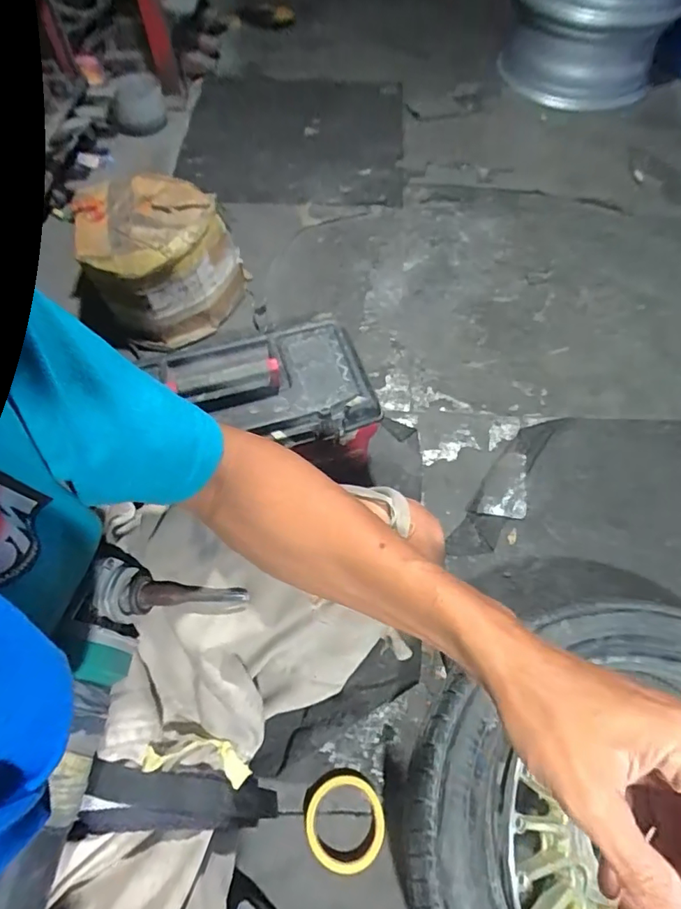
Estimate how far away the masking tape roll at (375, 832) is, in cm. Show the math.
Edge pixels: (344, 769), (344, 876)
Real size ≈ 13.3 cm
Size in the image = 876 - 769 = 107 px
Focal length ≈ 520 px
Distance from the camera = focal length × real size / size in the image = 520 × 13.3 / 107 = 64.6 cm
